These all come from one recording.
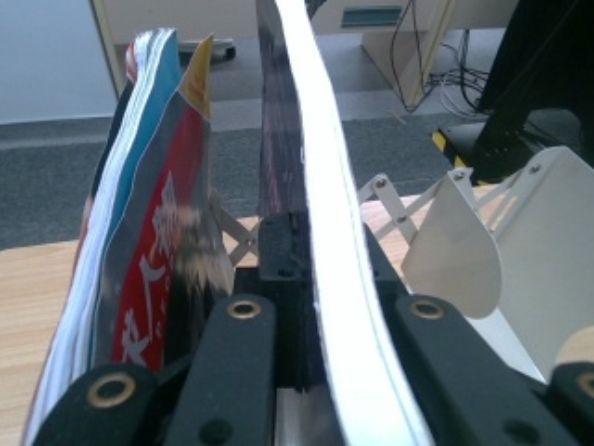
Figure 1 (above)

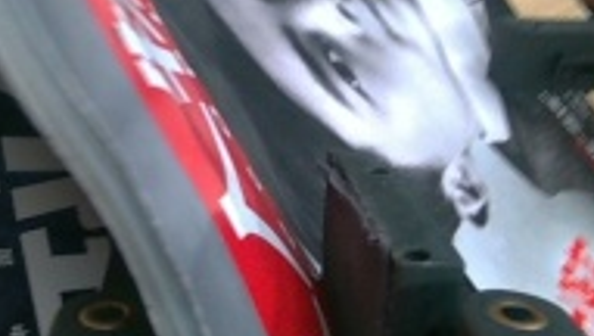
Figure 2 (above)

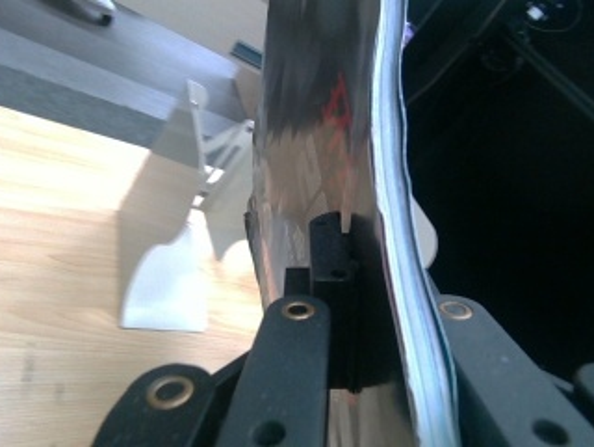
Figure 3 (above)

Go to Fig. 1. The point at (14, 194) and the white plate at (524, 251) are 4.9 feet apart.
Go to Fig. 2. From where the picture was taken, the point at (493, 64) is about 0.7 feet away.
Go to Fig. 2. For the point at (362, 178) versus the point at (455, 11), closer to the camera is the point at (362, 178).
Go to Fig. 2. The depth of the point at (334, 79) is 0.6 feet.
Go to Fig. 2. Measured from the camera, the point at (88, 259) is 0.4 feet away.
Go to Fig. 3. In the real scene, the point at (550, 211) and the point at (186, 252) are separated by 4.3 feet, point to point.
